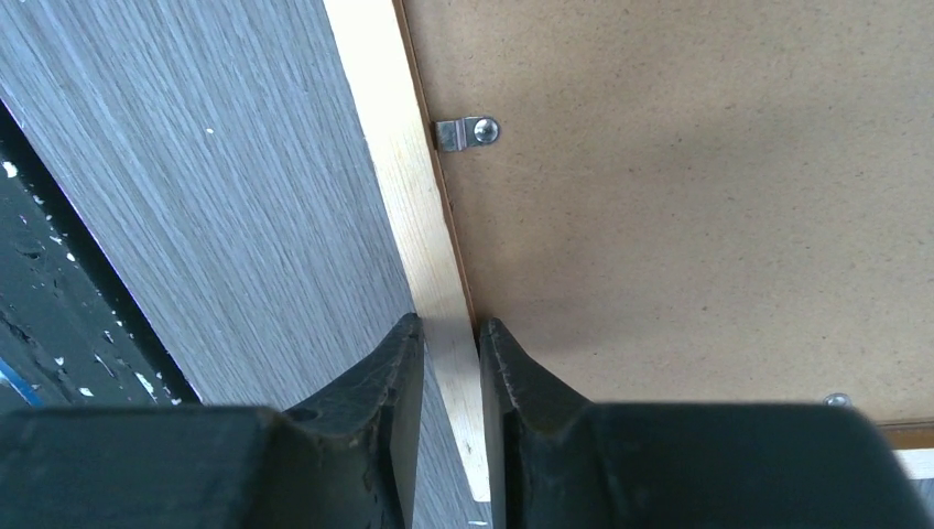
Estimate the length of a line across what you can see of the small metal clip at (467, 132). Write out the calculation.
Physical size ~ 1.6 cm
Edge pixels: (437, 138), (497, 128)
Apparent size = sqrt((497 - 437)**2 + (138 - 128)**2) = 61 px
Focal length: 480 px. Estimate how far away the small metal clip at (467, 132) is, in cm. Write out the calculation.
Depth = focal length * physical size / apparent size = 480 * 1.6 / 61 = 12.6 cm
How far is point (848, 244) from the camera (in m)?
0.134
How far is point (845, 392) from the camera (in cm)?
16.2
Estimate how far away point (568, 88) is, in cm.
11.9
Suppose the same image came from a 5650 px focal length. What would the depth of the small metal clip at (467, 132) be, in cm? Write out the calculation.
Depth = focal length * physical size / apparent size = 5650 * 1.6 / 61 = 148.2 cm
